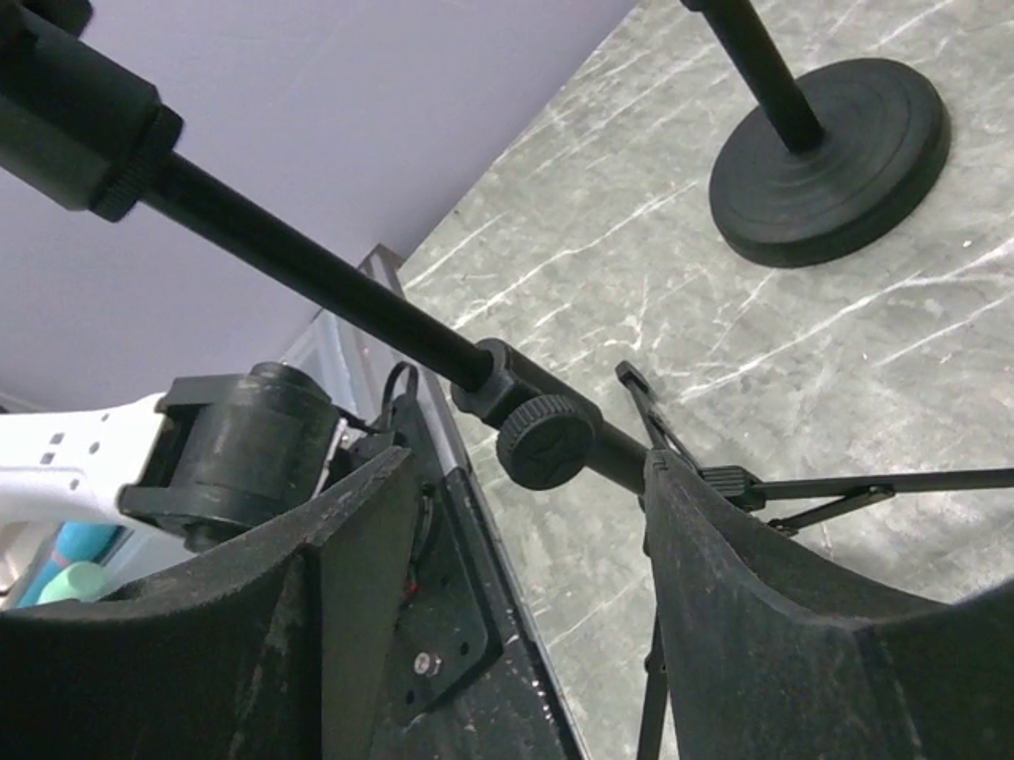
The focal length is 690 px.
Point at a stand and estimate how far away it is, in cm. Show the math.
Pixel: (834, 157)
Opposite edges: (731, 135), (943, 107)
Apparent size = √((943 − 731)² + (135 − 107)²) = 214 px
Actual size ≈ 9.8 cm
Depth = focal length × actual size ÷ apparent size = 690 × 9.8 ÷ 214 = 31.6 cm
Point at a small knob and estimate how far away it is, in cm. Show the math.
Pixel: (544, 444)
Opposite edges: (503, 463), (588, 421)
Apparent size = √((588 − 503)² + (463 − 421)²) = 95 px
Actual size ≈ 2.1 cm
Depth = focal length × actual size ÷ apparent size = 690 × 2.1 ÷ 95 = 15.3 cm
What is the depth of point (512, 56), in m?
0.544
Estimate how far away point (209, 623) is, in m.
0.062
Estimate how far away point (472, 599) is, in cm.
34.0
